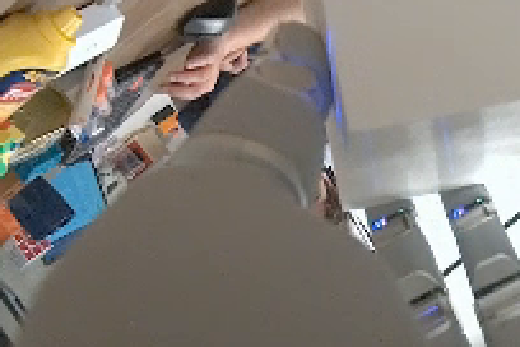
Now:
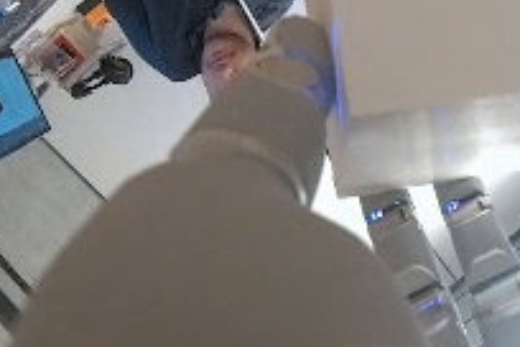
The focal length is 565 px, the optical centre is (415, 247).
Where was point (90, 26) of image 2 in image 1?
[161, 133]
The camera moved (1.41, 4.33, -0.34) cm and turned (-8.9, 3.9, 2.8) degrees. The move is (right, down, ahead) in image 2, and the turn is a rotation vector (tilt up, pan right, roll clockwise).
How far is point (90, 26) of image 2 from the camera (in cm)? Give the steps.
In image 1: (161, 133)
Lens distortion: small, but non-square pixels can throw off triangulation
Depth ≈ 175.1 cm
